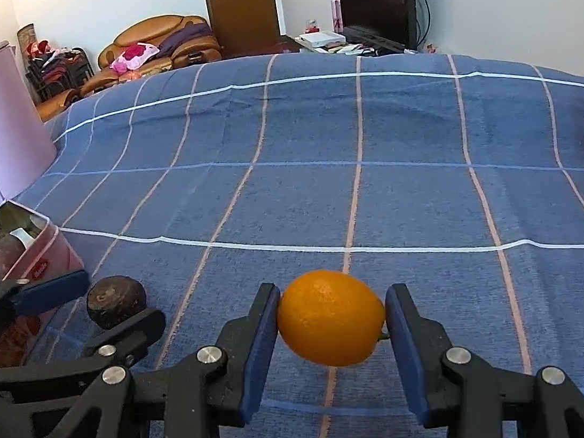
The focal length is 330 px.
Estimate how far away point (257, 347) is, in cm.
8.0
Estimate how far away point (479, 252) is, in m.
0.17
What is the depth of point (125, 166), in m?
0.30
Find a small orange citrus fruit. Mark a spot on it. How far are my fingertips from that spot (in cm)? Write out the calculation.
Where the fingertips would meet: at (333, 297), depth: about 12.9 cm
Small orange citrus fruit: at (331, 318), depth: about 10.3 cm
Ahead = object depth - fingertip depth = 10.3 - 12.9 = -2.6 cm
Right of the fingertips: about -0.1 cm
Down from the fingertips: about 0.0 cm
Straight-line distance = sqrt(ahead^2 + right^2 + down^2) = sqrt((-2.6)^2 + (-0.1)^2 + 0.0^2) = 2.6 cm
